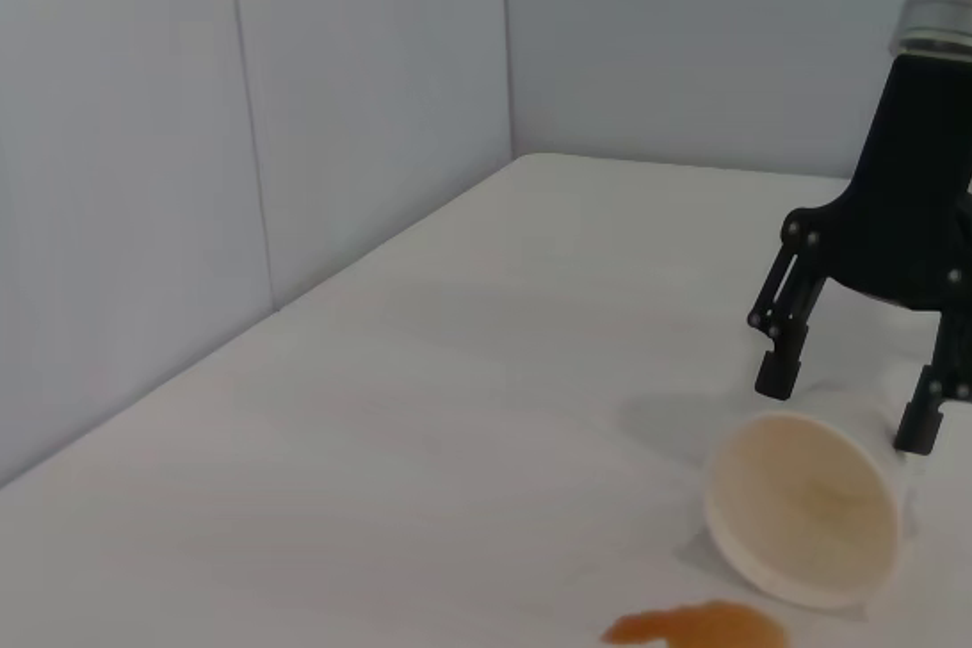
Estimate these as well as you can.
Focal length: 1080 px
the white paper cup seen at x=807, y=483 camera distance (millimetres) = 414
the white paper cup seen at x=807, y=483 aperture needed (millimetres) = 74
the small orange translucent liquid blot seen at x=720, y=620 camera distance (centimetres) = 39.6
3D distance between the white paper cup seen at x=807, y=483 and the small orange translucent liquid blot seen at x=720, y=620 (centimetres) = 6.1
